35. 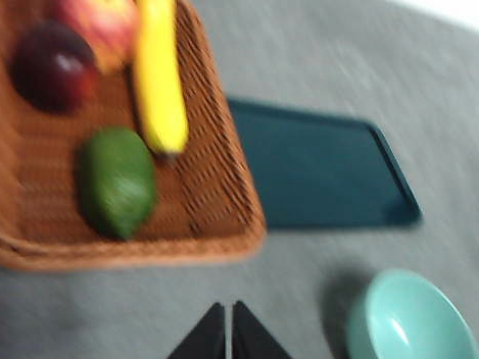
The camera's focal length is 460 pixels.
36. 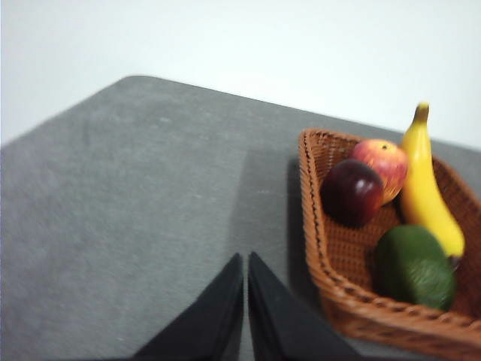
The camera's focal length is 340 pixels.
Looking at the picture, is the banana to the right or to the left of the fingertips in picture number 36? right
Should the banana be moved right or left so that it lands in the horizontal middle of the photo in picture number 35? right
